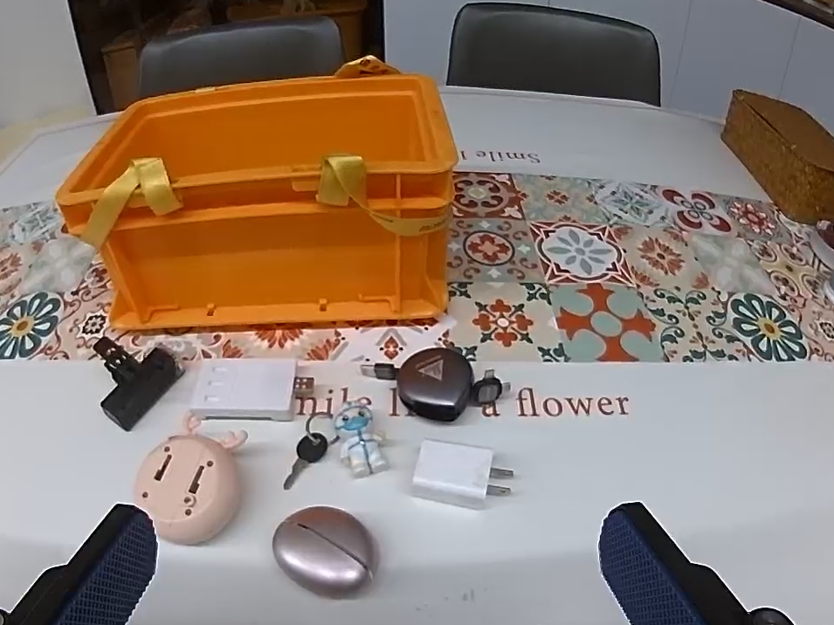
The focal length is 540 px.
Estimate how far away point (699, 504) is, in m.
0.319
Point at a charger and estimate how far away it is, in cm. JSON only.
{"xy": [454, 472], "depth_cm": 32.3}
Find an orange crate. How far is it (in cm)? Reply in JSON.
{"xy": [250, 248], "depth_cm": 38.8}
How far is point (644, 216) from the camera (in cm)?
54.3
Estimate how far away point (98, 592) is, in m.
0.084
